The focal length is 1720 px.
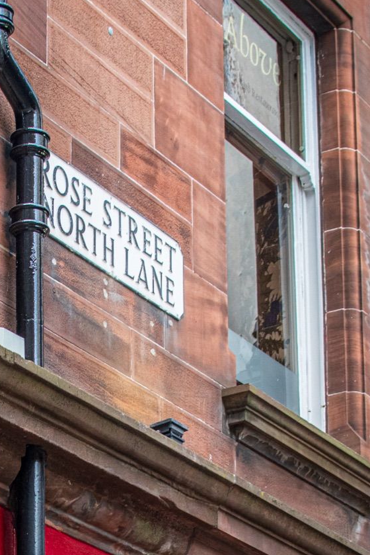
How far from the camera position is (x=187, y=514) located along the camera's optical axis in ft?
22.6

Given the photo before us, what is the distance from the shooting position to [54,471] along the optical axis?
631cm

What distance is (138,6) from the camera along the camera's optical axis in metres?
7.89

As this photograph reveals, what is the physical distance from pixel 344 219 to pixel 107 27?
226cm

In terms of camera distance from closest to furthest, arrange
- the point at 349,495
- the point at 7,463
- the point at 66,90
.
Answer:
1. the point at 7,463
2. the point at 66,90
3. the point at 349,495

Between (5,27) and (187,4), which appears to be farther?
(187,4)

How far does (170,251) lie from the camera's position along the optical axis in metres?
7.63

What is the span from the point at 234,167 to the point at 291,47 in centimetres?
110

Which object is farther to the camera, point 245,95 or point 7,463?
point 245,95

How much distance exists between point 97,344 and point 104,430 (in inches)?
27.3

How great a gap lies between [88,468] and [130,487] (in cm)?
27

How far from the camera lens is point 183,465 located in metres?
6.75

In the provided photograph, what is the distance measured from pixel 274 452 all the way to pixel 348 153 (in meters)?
2.18

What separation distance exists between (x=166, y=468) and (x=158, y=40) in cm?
225

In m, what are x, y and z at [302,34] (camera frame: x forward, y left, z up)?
(9.85, -0.66, 1.36)

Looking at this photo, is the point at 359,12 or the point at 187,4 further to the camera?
the point at 359,12

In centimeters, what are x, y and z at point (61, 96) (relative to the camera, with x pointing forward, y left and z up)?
(719, 51, 74)

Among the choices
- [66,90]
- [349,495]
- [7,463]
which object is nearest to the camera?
[7,463]

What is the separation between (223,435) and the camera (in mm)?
7668

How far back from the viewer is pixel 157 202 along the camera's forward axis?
301 inches

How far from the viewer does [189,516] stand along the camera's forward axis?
22.7ft

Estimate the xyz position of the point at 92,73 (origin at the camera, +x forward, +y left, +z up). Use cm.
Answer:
(744, 39, 87)

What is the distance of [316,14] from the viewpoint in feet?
32.3
